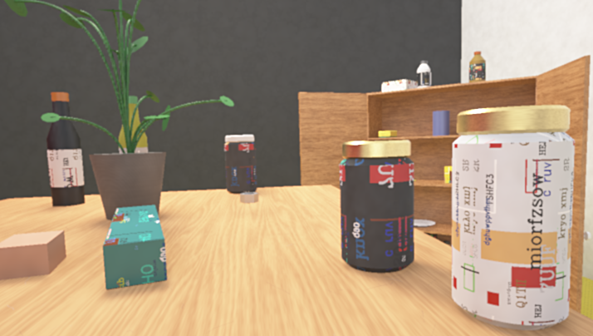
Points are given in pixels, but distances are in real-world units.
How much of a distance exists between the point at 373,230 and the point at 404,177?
0.052 meters

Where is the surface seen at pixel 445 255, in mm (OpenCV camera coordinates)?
(146, 85, 367)

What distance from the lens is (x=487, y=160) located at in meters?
0.219

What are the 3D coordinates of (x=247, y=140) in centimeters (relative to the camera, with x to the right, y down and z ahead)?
(-11.4, -6.2, 87.7)

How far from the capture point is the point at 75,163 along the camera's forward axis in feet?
2.552

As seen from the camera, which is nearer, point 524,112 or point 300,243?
point 524,112

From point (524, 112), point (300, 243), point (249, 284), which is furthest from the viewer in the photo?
point (300, 243)

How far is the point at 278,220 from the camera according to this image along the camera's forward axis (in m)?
0.559

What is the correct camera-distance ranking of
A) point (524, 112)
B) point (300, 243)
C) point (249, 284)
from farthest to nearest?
point (300, 243), point (249, 284), point (524, 112)

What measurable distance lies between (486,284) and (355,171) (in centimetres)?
13.3

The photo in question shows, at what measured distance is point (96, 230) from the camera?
0.528m

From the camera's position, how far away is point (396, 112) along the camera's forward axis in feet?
6.595

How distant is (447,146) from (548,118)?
1.780 meters

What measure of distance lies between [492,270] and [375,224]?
10.8 cm

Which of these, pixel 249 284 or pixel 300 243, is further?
pixel 300 243

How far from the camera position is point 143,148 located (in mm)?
863

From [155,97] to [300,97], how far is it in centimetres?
112.8

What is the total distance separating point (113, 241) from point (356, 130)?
165.8 centimetres

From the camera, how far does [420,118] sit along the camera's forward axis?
1.942 metres

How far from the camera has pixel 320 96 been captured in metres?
1.814

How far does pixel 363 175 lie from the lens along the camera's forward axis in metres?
0.317

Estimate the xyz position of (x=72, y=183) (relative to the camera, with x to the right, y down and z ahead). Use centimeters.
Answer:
(-45.8, 3.2, 77.3)
